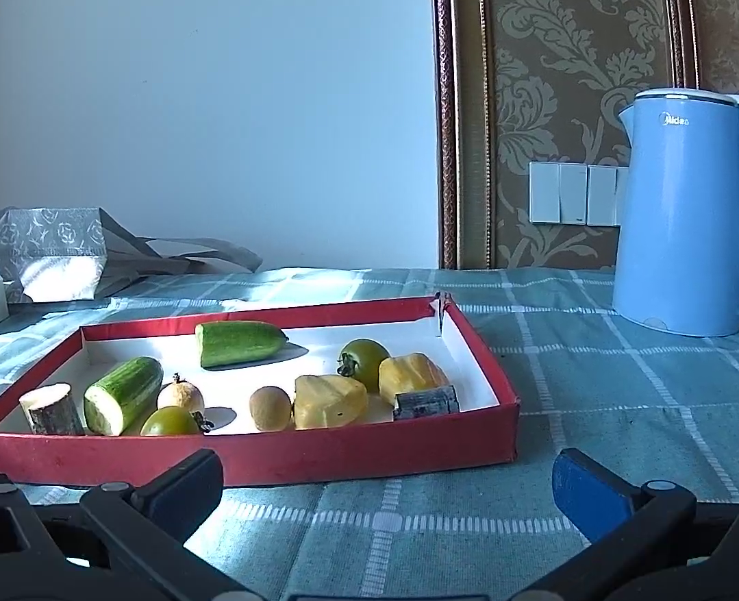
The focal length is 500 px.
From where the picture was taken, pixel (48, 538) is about 6 cm away.
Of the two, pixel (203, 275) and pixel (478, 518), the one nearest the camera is pixel (478, 518).
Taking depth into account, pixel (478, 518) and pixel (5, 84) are 122 cm apart.
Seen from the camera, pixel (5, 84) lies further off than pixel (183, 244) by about 17 cm.
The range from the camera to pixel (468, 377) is 34 cm.
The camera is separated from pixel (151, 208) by 87 cm.
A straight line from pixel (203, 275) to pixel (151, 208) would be 26 cm long.
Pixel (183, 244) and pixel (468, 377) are 49 cm apart.
